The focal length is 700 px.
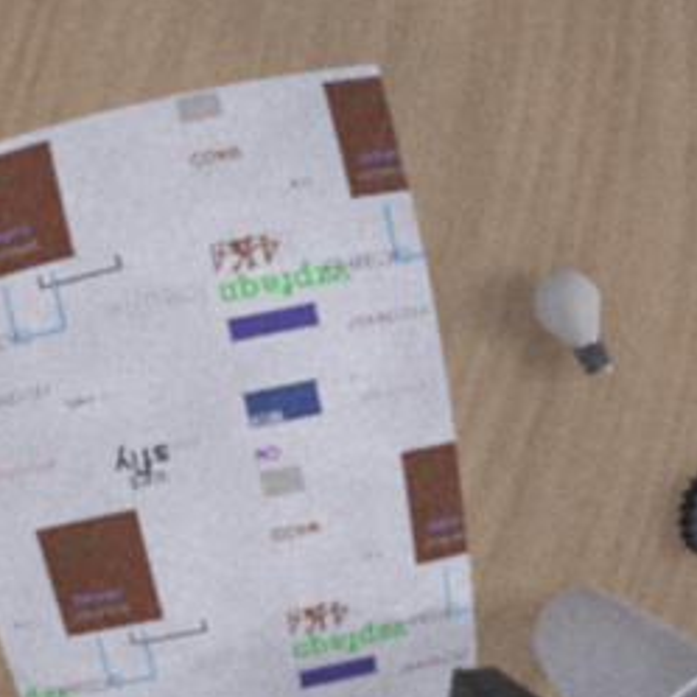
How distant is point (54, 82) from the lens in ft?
0.83

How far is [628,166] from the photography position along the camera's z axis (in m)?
0.30

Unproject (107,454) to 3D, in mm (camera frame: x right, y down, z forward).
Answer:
(-95, 41, 261)

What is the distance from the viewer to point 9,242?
25.1cm

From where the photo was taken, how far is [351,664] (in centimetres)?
28.5

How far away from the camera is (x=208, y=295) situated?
0.27 m

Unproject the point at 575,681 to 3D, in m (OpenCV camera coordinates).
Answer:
(0.098, 0.127, 0.251)

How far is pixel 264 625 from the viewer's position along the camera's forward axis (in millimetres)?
276

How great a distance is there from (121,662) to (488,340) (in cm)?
20.9

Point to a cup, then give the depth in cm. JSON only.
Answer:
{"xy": [639, 681], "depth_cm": 21.6}

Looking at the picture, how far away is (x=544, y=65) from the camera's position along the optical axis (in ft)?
0.97

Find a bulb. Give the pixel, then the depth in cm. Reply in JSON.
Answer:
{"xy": [572, 317], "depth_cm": 27.1}

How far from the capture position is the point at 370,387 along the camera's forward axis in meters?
0.28
